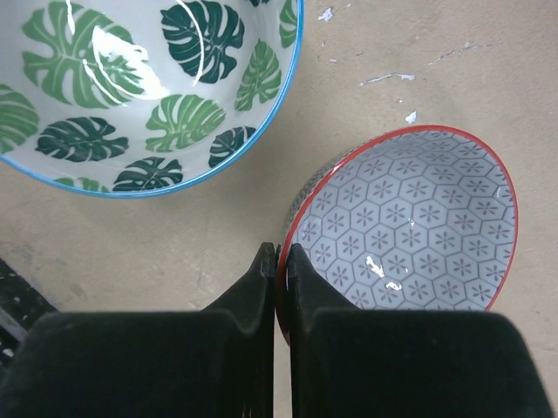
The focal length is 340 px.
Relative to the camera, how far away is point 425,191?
17.9 centimetres

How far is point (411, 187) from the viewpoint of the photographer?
17.9 cm

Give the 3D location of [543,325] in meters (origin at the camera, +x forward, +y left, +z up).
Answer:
(0.222, -0.170, -0.073)

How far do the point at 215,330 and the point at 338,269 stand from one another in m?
0.153

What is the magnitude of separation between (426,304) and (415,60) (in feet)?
0.431

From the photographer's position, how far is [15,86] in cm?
12.4

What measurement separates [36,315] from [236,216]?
141mm

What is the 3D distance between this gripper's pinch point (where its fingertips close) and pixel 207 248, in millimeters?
67

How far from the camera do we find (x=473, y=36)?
7.26 inches

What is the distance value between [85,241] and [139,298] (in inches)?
1.76

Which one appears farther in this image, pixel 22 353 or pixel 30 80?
pixel 30 80

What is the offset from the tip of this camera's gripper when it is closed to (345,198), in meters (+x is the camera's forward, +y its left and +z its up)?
(0.025, -0.032, 0.024)

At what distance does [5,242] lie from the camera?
193 millimetres

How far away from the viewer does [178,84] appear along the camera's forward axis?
15.4 cm

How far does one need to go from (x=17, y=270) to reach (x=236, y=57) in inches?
6.90

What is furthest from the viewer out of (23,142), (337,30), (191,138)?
(337,30)

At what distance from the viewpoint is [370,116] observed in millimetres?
190

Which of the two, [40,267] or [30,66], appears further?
[40,267]

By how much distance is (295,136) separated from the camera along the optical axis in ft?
0.622

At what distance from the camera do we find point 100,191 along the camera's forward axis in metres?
0.116

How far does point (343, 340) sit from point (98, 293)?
208mm

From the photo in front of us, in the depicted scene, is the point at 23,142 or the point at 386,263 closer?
the point at 23,142

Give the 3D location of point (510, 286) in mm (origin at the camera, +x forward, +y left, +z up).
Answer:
(215, -143, -47)

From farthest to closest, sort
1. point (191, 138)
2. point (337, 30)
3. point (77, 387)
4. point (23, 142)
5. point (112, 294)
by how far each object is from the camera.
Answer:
1. point (112, 294)
2. point (337, 30)
3. point (191, 138)
4. point (23, 142)
5. point (77, 387)

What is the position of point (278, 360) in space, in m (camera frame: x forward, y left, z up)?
(0.100, 0.002, -0.043)

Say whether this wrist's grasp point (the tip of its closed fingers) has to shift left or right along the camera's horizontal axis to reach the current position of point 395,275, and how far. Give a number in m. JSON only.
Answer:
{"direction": "right", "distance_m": 0.062}

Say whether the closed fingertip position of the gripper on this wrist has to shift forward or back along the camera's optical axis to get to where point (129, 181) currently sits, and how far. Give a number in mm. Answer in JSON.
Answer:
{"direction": "back", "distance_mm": 29}
